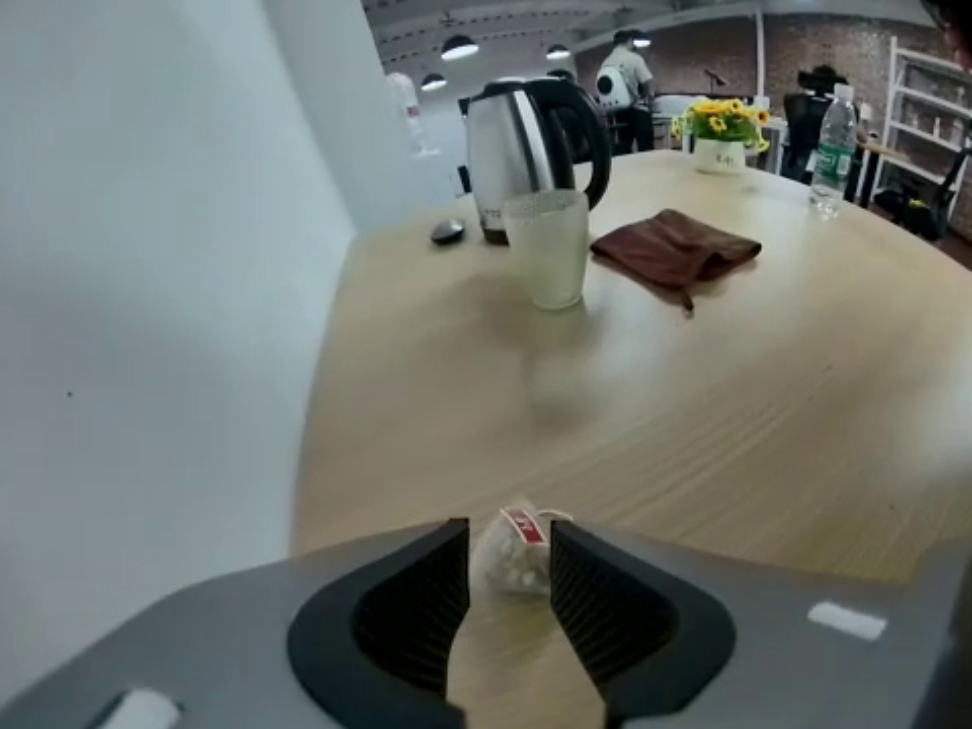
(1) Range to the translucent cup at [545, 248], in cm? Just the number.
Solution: 25.4
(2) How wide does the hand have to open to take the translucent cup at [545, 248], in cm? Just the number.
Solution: 6.8
